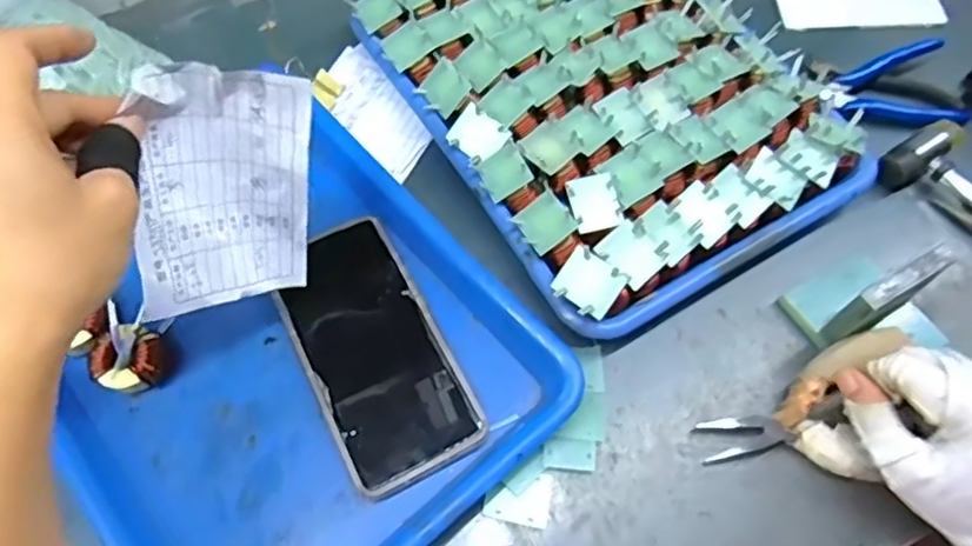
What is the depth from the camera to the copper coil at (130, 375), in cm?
40.7
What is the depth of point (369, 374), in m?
0.408
